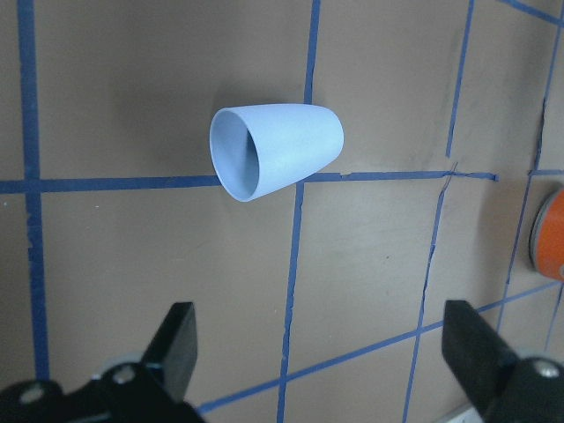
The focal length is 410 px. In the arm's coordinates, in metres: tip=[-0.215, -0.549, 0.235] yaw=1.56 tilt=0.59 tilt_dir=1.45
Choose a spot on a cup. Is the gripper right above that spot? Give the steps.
Cup: at (267, 147)
Where the gripper would land: (153, 195)
Offset right in the image ≈ 0.072 m
Offset up in the image ≈ 0.042 m
Image right, in the arm's axes = (cos(yaw), sin(yaw)) = (cos(1.56), sin(1.56)) = (0.011, 1.000)
Image up, in the arm's axes = (-sin(yaw), cos(yaw)) = (-1.000, 0.011)
Move = offset right × image right + offset up × image up = 0.072 × (0.011, 1.000) + 0.042 × (-1.000, 0.011) = (-0.041, 0.072) m
New position = tip + move = (-0.215, -0.549) + (-0.041, 0.072) = (-0.256, -0.477) m
Distance to move = √((-0.041)² + 0.072²) = 0.083 m
Lined up (within 0.02 m)? 0.083 ≥ 0.02, so no
